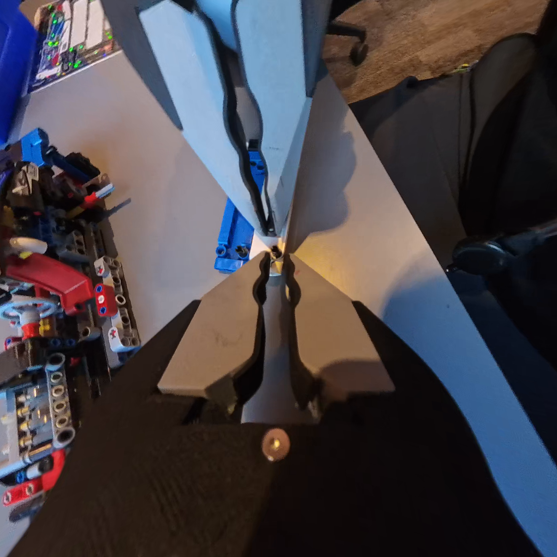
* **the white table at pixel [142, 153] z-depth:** 0.213 metres
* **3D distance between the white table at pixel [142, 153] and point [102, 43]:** 0.182 metres
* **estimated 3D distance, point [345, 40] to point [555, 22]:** 1.166 metres
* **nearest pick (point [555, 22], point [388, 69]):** point [555, 22]
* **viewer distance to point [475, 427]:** 0.114 metres
